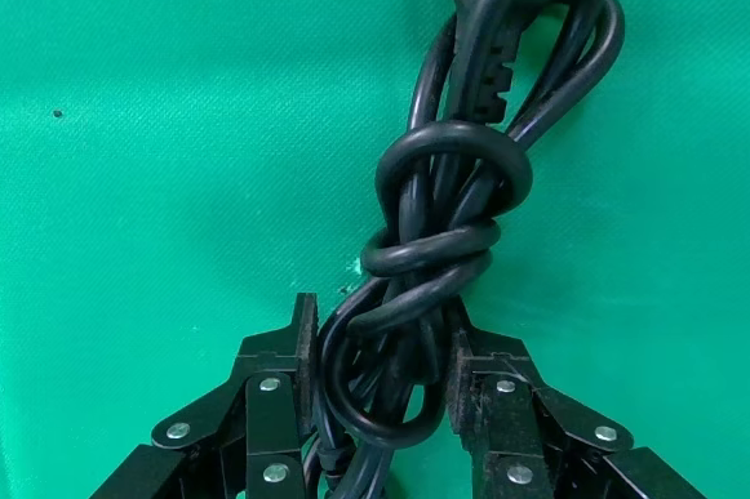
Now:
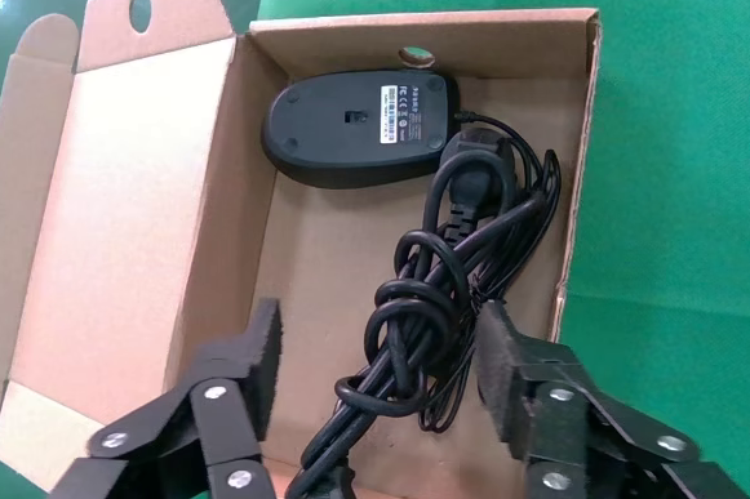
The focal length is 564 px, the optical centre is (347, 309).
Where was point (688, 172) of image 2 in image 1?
out of view
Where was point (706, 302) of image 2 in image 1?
out of view
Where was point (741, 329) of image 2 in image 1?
out of view
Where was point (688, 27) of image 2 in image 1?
out of view
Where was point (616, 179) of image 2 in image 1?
out of view
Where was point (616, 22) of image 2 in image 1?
out of view
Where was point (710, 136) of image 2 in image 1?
out of view
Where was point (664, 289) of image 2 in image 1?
out of view
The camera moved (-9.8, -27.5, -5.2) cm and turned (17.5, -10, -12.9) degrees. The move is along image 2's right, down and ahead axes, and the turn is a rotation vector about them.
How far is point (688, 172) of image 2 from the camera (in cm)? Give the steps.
In image 1: out of view, so can't triangulate
Depth by eye ≈ 25.3 cm
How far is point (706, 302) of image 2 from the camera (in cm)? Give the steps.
In image 1: out of view, so can't triangulate
Depth by eye ≈ 24.2 cm
